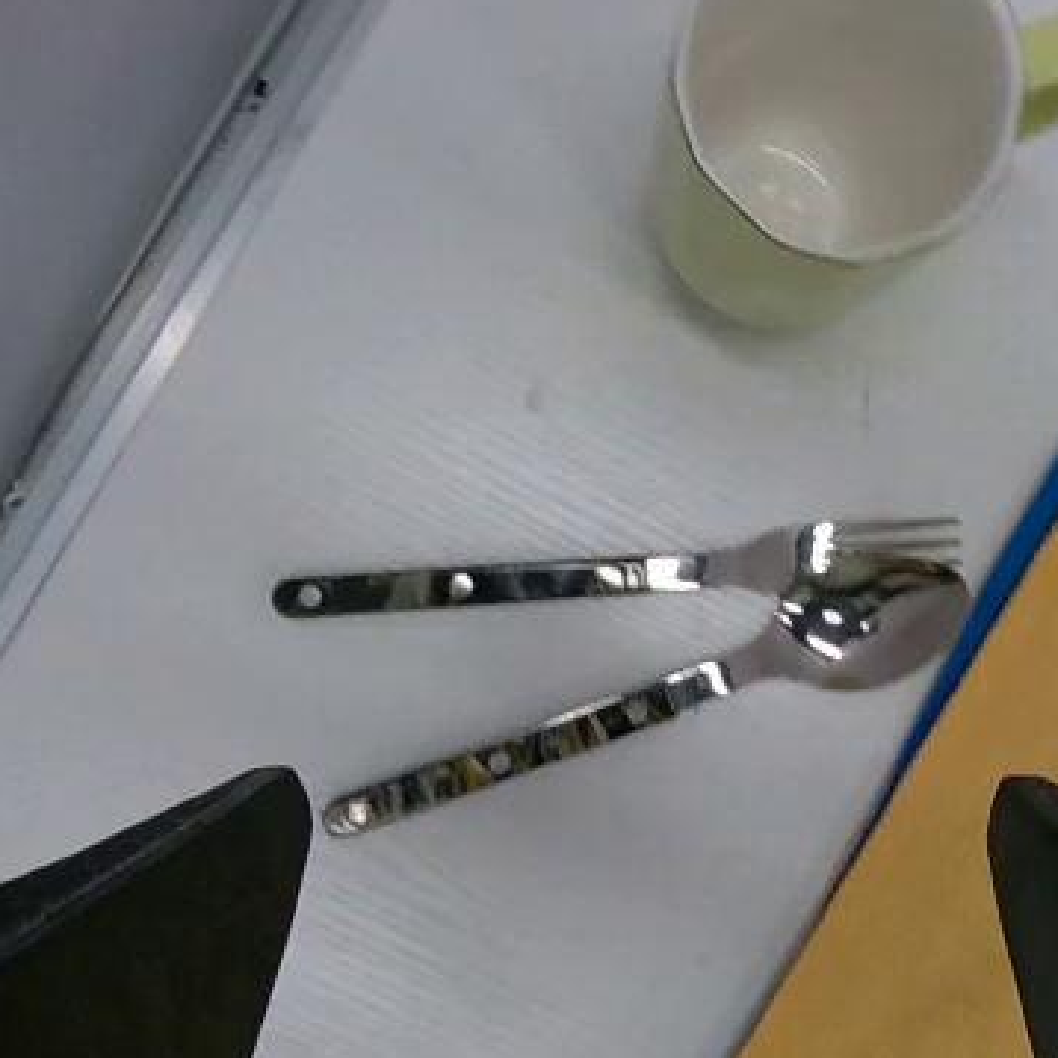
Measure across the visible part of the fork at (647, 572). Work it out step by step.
Real span ≈ 21.6 cm
Endpoints: (286, 612), (958, 539)
Span in pixels = sqrt((958 - 286)^2 + (612 - 539)^2) = 676 px
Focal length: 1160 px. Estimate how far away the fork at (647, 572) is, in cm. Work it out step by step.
Distance = focal length * real span / span in pixels = 1160 * 21.6 / 676 = 37.1 cm
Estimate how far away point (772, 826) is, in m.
0.381
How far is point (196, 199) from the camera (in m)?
0.360
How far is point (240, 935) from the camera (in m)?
0.128
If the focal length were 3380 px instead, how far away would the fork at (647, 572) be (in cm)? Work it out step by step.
Distance = focal length * real span / span in pixels = 3380 * 21.6 / 676 = 108.0 cm
